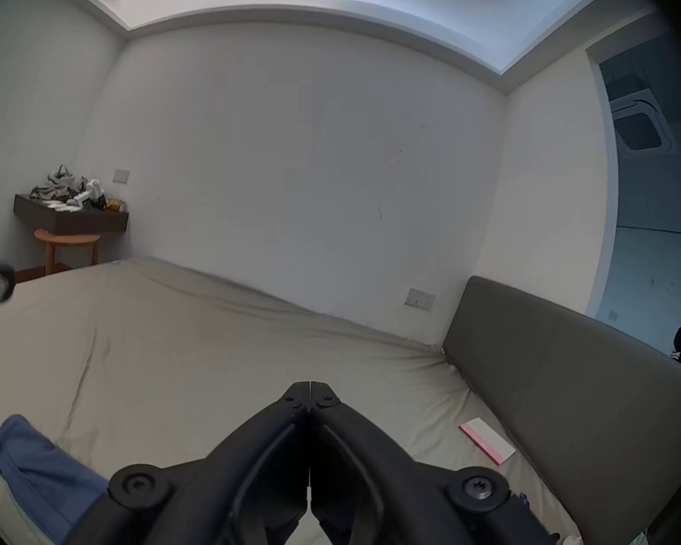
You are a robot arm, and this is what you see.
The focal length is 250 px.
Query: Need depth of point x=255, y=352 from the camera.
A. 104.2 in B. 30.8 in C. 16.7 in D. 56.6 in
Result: B. 30.8 in
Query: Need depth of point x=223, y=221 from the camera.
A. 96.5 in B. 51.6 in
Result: B. 51.6 in
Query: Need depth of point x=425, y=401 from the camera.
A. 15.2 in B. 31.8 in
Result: B. 31.8 in
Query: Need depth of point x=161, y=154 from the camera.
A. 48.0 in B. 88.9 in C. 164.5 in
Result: A. 48.0 in
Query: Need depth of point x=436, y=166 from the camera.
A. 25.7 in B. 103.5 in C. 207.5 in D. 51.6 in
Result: D. 51.6 in
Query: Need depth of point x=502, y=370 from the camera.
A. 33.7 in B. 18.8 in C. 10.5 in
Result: A. 33.7 in
